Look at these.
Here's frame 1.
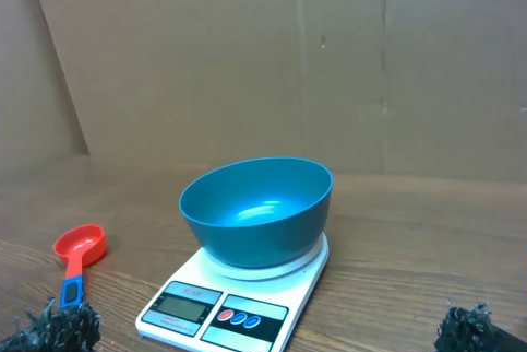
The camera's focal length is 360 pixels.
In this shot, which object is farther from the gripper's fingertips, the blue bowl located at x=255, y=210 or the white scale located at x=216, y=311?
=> blue bowl
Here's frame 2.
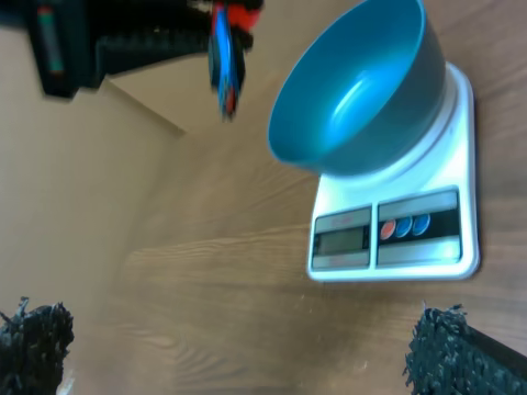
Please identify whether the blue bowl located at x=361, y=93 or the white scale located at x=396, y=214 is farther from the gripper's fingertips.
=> blue bowl
